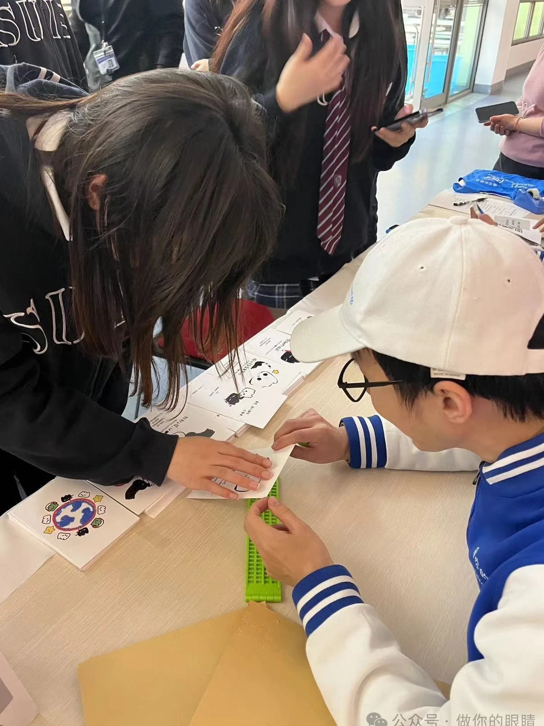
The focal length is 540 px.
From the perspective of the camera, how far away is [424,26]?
4.90 metres

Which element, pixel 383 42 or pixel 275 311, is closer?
pixel 383 42

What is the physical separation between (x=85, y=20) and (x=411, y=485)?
2.18 m

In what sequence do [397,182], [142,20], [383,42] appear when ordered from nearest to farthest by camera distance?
1. [383,42]
2. [142,20]
3. [397,182]

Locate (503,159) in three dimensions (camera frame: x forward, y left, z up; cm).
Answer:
(231, -99, 87)

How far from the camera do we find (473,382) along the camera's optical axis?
569 mm

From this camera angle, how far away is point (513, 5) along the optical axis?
5986mm

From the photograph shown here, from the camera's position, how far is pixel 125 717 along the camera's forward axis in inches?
22.1

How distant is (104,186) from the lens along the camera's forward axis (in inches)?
23.8

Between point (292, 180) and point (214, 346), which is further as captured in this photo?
point (292, 180)

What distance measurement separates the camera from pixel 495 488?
2.05 feet

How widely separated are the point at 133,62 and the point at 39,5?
22.7 inches

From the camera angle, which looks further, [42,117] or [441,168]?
[441,168]

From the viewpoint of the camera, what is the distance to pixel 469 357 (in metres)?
0.54

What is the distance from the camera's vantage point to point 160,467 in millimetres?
794

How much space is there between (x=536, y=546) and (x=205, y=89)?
0.60m

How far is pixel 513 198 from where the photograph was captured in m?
1.89

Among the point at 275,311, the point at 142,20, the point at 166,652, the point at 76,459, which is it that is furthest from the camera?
the point at 142,20

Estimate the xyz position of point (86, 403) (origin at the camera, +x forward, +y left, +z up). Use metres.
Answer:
(0.78, 0.27, -0.06)

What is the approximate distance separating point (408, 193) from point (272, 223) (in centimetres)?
350

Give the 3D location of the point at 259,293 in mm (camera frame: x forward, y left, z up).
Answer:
(1572, 37, 202)

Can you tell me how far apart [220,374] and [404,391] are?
50 centimetres

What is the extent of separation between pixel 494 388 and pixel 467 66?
22.9 ft
